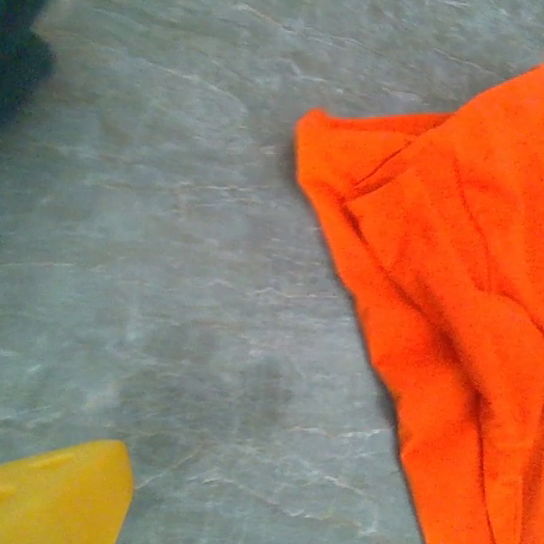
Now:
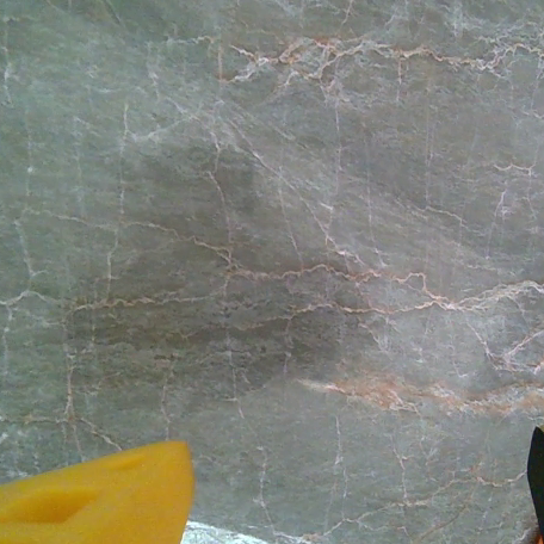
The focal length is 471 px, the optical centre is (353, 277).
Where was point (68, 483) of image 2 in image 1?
on the gripper
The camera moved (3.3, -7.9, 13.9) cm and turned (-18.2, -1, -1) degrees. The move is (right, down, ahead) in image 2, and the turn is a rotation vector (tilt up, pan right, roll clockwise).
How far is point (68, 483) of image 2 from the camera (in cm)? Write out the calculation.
Match in image 1: it moves with the camera, so can't triangulate
Depth: about 7.2 cm
